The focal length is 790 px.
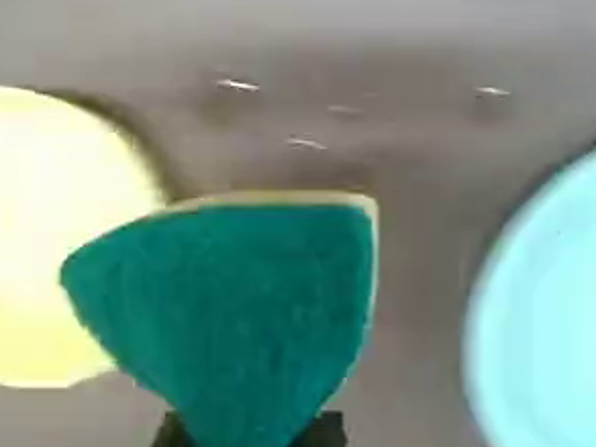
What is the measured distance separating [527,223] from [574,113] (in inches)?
1.83

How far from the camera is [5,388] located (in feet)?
1.194

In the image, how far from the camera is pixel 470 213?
1.038 feet

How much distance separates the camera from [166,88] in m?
0.315

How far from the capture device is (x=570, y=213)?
1.000 feet

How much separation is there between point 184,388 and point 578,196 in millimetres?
214

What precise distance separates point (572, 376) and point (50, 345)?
21.4 centimetres

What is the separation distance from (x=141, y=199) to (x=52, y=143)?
0.143 ft

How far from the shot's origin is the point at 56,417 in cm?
36.5

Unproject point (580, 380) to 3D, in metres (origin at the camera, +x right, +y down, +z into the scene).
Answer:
(0.117, 0.065, 0.327)

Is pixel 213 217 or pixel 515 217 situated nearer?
pixel 213 217

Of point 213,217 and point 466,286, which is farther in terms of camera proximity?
point 466,286

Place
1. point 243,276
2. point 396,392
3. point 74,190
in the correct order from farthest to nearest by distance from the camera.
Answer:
point 396,392
point 74,190
point 243,276

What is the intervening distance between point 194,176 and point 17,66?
0.278 ft

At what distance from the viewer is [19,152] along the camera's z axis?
316 millimetres

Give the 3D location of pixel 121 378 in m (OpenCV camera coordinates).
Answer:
(-0.079, 0.069, 0.356)

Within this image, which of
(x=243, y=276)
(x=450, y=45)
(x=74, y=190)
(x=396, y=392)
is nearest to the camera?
(x=243, y=276)

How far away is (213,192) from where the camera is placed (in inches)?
12.82

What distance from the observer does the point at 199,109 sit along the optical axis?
31.7 centimetres

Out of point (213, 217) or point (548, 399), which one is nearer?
point (213, 217)

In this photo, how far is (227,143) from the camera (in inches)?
12.56

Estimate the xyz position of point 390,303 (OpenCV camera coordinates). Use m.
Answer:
(0.039, 0.033, 0.331)

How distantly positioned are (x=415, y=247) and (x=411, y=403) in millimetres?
71
